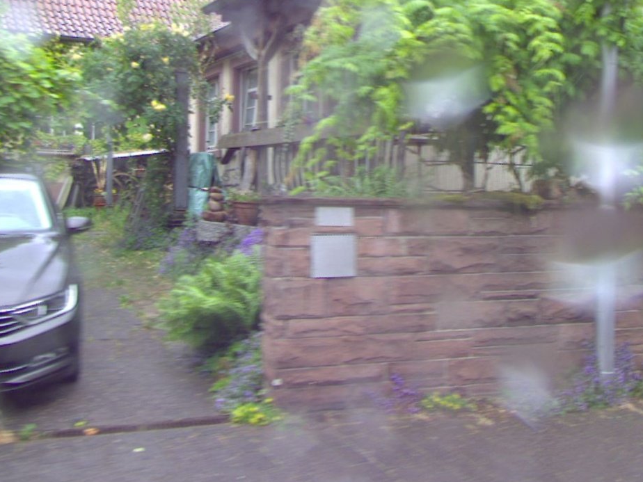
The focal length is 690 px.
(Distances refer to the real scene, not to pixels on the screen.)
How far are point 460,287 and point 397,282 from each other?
46 centimetres

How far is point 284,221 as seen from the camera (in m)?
4.22

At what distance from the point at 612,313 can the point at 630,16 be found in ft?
7.20

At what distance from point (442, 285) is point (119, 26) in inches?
320

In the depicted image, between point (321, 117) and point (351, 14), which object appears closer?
point (351, 14)

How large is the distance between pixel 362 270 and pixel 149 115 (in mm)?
7114

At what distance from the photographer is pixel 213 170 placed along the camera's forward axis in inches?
465

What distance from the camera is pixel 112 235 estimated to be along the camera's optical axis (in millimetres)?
11727

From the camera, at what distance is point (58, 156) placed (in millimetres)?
16824

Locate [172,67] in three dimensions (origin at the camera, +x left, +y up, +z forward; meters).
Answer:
(2.51, 2.80, 11.29)

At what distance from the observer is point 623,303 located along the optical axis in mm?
5159

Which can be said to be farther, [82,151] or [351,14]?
[82,151]

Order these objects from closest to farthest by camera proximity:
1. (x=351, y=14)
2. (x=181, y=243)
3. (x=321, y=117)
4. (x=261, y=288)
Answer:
(x=261, y=288) → (x=351, y=14) → (x=321, y=117) → (x=181, y=243)

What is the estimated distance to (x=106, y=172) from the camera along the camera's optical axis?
49.9ft

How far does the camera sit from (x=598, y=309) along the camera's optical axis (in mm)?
4803

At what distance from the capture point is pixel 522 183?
7.08 m

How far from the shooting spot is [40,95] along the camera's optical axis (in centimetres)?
735

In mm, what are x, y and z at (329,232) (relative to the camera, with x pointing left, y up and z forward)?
(-45, 54, 4260)

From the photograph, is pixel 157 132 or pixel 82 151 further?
pixel 82 151

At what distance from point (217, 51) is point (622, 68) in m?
9.56

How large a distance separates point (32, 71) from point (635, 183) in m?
6.04

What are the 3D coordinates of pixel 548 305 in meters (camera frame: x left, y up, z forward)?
(-1.59, -0.43, 4.90)

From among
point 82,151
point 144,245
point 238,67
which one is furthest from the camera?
point 82,151
